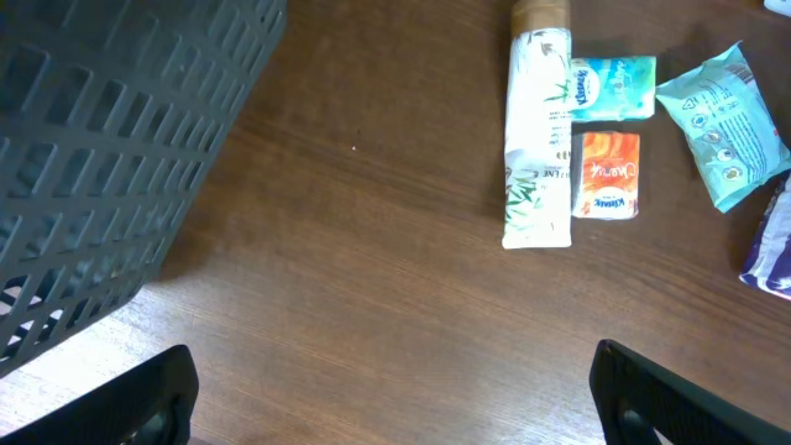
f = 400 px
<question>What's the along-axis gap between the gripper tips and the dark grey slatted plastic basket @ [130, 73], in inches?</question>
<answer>5.5 inches</answer>
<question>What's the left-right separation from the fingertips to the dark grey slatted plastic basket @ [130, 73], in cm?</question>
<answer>left by 13.3 centimeters</answer>
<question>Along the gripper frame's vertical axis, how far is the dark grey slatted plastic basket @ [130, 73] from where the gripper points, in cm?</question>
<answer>up by 5.2 centimeters</answer>
